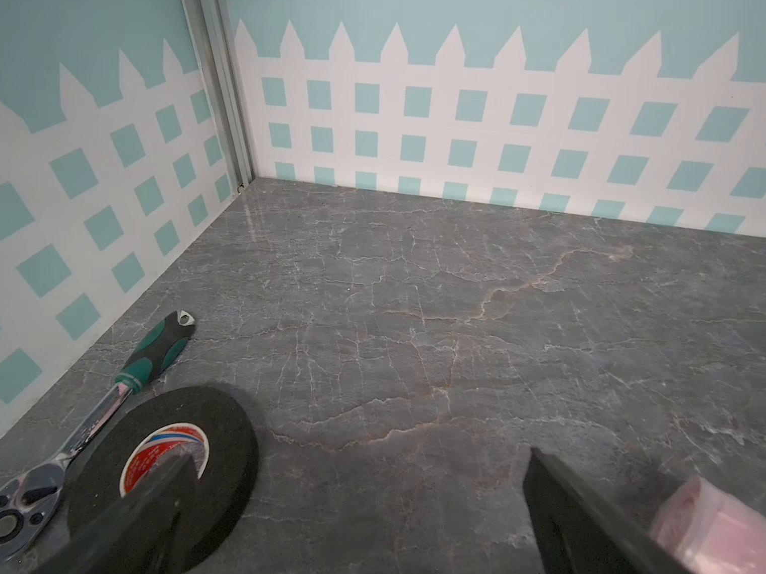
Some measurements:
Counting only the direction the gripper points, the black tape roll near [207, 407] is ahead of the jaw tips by 0.087m.
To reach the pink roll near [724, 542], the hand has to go right.
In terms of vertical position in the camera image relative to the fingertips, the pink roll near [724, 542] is further down.
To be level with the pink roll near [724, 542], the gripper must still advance 0.014m.
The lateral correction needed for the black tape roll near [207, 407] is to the left.
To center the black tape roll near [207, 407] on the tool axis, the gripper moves 0.088m to the left and 0.063m down.
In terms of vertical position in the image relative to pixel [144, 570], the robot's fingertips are further up.
